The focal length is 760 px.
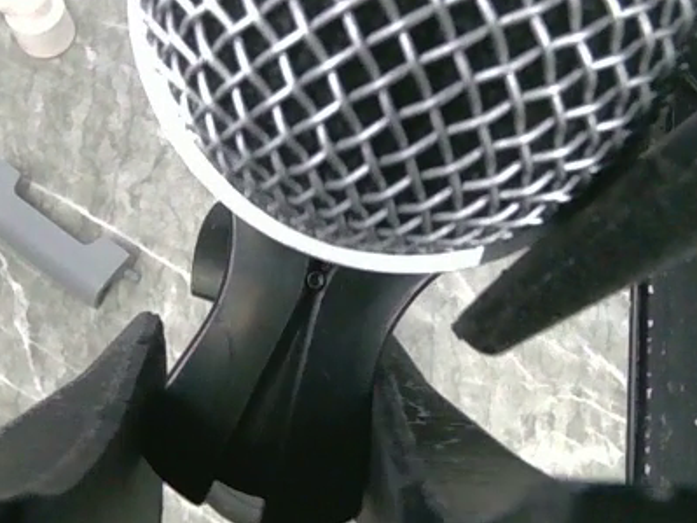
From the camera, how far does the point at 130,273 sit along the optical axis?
0.433 meters

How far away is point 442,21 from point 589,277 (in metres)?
0.024

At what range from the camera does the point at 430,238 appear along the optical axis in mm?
76

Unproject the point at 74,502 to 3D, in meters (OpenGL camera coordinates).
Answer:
(-0.028, -0.024, -0.075)

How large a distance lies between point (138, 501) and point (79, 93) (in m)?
0.419

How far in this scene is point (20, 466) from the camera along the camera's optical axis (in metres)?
0.077

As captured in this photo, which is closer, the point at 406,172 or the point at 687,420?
the point at 406,172

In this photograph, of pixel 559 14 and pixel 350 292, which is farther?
pixel 350 292

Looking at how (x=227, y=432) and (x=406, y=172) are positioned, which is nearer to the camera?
(x=406, y=172)

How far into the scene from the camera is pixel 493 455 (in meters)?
0.086

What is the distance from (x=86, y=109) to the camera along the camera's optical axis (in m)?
0.469

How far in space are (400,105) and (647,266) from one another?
2.4 centimetres

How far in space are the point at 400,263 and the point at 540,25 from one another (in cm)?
2.9

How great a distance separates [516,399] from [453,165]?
38.6 centimetres

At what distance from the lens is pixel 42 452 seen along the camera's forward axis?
81 millimetres

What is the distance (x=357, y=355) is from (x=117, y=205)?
36.9cm

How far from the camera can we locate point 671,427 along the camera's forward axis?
1.421 ft

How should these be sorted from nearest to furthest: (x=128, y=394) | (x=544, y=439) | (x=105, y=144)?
(x=128, y=394), (x=544, y=439), (x=105, y=144)

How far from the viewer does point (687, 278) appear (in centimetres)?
46.1

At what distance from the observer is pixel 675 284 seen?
460mm

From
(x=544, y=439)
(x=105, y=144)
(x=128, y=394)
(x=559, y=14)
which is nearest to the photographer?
(x=559, y=14)

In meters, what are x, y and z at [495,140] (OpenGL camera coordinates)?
(0.012, 0.010, -0.065)

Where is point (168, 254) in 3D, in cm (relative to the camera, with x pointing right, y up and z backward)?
(-10.7, 0.4, -44.3)
